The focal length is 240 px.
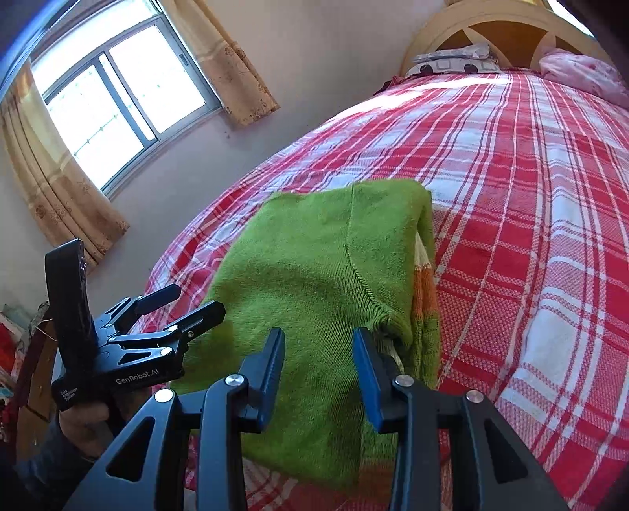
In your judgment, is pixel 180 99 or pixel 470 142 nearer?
pixel 470 142

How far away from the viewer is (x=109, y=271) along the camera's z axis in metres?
0.991

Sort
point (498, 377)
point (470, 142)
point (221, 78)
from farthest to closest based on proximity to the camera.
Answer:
1. point (221, 78)
2. point (470, 142)
3. point (498, 377)

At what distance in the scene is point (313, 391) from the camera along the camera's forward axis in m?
0.119

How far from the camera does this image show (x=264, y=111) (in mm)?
1151

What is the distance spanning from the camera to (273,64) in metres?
1.166

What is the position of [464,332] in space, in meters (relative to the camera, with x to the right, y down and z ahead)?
(0.098, 0.042, 0.134)

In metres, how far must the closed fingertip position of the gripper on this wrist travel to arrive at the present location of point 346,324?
0.017

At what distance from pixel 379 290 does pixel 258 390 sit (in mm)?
85

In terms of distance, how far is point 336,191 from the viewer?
25.5 centimetres

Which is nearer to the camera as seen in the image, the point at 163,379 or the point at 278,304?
the point at 163,379

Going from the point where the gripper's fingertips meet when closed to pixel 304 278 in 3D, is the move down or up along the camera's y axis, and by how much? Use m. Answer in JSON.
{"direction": "up", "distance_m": 0.030}

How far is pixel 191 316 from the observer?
162mm

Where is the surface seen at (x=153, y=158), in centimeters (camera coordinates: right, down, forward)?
(-91.5, -61.7, 101.5)

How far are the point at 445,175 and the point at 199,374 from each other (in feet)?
1.071

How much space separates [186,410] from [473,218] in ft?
0.837

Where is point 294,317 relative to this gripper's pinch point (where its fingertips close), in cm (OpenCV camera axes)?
(-1.6, -0.5, 2.6)

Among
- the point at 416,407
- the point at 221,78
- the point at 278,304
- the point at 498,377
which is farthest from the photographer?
the point at 221,78

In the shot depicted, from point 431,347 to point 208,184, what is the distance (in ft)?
4.757

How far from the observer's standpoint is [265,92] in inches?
43.10

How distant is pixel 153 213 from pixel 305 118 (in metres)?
1.169

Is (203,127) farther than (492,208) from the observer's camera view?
Yes

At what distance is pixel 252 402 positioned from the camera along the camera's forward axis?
70mm

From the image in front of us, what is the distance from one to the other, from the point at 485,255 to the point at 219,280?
9.21 inches

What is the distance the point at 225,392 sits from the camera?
0.068 metres

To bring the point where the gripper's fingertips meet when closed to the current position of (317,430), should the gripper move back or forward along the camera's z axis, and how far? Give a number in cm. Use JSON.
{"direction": "back", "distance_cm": 2.4}

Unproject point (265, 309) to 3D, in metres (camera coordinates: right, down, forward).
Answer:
(-0.037, 0.030, 0.171)
